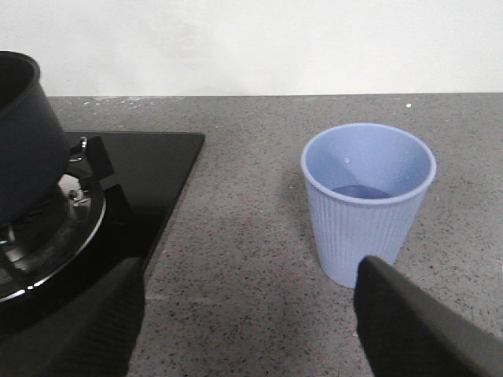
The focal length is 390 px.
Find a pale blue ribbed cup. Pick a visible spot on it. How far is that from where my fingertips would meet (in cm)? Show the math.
Where the fingertips would meet: pixel (259, 285), depth ≈ 11.7 cm
Pale blue ribbed cup: pixel (369, 172), depth ≈ 28.2 cm
Ahead = object depth − fingertip depth = 28.2 − 11.7 = 16.5 cm
Right of the fingertips ≈ 8.5 cm
Down from the fingertips ≈ -3.7 cm
Straight-line distance = √(ahead² + right² + down²) = √(16.5² + 8.5² + (-3.7)²) = 18.9 cm
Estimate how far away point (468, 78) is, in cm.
48.6
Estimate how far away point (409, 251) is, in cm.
31.8
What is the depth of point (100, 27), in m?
0.504
